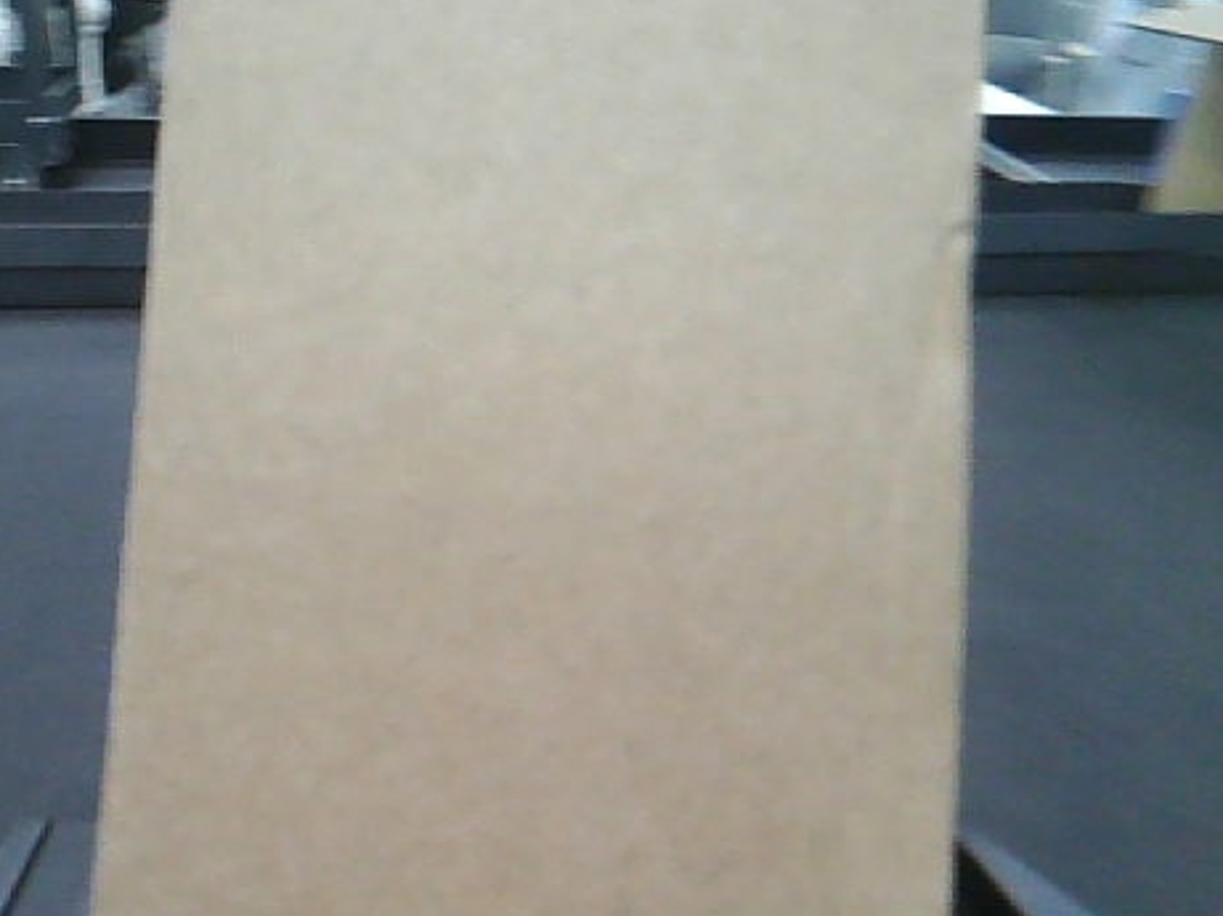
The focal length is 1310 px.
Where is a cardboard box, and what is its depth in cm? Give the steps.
Position in the image: (531, 784)
Endpoints: (126, 572), (959, 602)
Size in pixels = √((959 − 126)² + (602 − 572)²) = 834 px
Real size ≈ 5.1 cm
Distance from the camera = focal length × real size / size in pixels = 1310 × 5.1 / 834 = 8.0 cm
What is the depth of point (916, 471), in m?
0.080
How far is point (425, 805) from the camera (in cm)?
7.9
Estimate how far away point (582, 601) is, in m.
0.079
